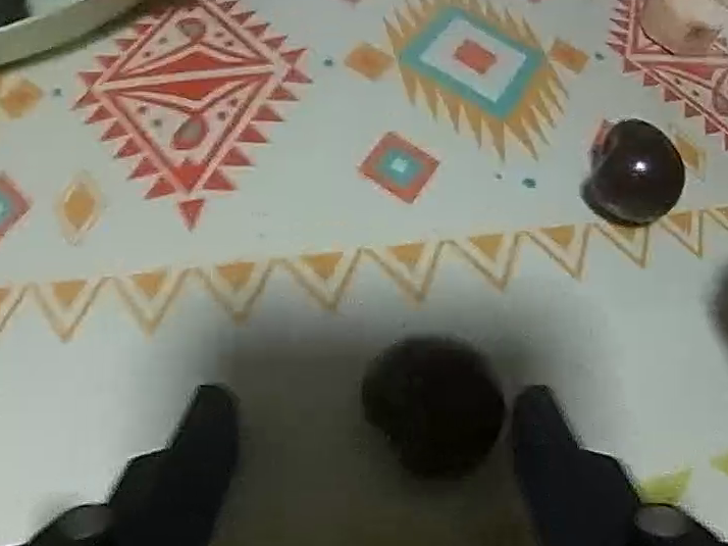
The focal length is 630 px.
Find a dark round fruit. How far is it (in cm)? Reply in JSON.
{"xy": [433, 398], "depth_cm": 11.2}
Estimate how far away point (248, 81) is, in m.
0.18
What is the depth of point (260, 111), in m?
0.18
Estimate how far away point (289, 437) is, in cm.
12.6
